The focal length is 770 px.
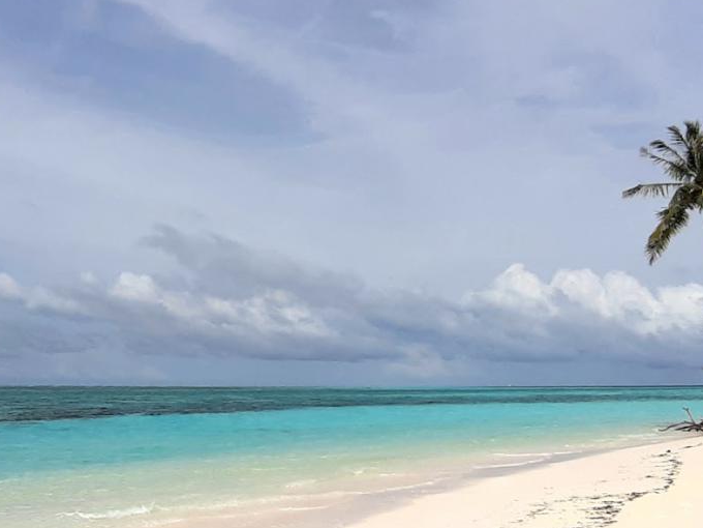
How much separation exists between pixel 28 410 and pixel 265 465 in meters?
33.8

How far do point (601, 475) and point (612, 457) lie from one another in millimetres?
4414

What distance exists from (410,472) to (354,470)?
1.27 m

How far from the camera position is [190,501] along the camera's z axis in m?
12.7

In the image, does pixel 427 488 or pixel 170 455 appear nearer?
pixel 427 488

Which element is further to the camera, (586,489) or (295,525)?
(586,489)

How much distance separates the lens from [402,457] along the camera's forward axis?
20.6 m

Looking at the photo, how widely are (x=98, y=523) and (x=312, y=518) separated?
3101 millimetres

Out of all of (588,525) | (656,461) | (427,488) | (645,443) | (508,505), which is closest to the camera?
(588,525)

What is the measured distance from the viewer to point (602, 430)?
32.6 metres

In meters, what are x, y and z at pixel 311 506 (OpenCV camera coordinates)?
(-0.66, 3.92, 12.35)

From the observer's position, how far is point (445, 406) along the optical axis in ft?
210

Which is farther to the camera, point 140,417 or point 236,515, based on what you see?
point 140,417

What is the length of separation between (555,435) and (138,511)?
69.3ft

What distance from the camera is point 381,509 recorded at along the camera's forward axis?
11.9 m

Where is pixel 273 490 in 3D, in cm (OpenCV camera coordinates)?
(-147, 420, 1416)

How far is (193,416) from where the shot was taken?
41.9 m

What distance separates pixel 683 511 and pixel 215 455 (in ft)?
43.6

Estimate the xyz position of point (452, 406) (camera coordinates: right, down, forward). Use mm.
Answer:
(8012, 11638, 63946)

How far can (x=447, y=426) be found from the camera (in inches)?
1389

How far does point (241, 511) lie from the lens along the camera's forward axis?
38.7 feet

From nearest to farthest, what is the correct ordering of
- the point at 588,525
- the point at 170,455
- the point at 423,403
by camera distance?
the point at 588,525, the point at 170,455, the point at 423,403

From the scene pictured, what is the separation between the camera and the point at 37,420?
35.5 m
